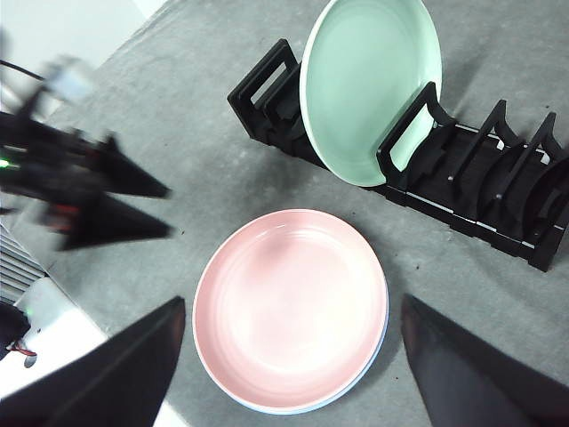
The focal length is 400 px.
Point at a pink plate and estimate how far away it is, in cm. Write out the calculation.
Location: (289, 319)
Opposite edges: (193, 311), (387, 311)
Apparent size = 387 − 193 = 194 px
Real size ≈ 19.8 cm
Depth = focal length × real size ÷ apparent size = 400 × 19.8 ÷ 194 = 40.8 cm
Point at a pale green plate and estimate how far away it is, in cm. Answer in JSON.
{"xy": [372, 53], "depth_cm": 41.4}
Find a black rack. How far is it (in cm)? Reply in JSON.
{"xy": [476, 200], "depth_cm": 39.1}
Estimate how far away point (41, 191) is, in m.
0.302
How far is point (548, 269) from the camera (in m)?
0.365
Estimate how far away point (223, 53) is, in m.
0.720
